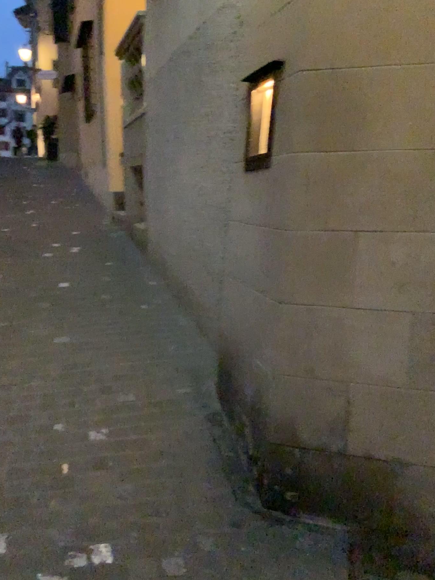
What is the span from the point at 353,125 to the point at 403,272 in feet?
1.94

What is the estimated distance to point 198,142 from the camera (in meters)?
3.48

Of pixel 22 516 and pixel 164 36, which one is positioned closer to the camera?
pixel 22 516

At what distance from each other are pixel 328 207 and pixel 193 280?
6.38 ft

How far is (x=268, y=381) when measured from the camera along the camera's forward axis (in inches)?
86.7

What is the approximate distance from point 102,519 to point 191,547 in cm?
38

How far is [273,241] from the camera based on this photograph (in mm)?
2120

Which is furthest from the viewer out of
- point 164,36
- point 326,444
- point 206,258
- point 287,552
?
point 164,36

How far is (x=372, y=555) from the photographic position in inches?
83.1

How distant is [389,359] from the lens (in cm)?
201

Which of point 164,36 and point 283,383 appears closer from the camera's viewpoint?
point 283,383

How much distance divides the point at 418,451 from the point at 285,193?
1.14 metres

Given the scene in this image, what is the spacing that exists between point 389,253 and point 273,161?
1.93 ft

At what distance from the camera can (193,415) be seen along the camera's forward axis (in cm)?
281

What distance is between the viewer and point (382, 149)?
194cm

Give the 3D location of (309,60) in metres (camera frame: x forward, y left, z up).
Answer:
(2.02, -0.36, 0.90)

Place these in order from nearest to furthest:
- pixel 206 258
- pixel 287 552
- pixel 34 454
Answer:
pixel 287 552
pixel 34 454
pixel 206 258

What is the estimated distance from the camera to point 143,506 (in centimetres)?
213

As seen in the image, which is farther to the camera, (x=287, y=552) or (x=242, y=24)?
(x=242, y=24)

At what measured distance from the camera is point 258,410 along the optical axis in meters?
2.39

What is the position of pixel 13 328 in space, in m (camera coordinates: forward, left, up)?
(3.78, 1.51, -0.28)

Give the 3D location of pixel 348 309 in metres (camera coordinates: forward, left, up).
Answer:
(2.04, -0.52, -0.08)

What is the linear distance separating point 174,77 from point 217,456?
2886 mm
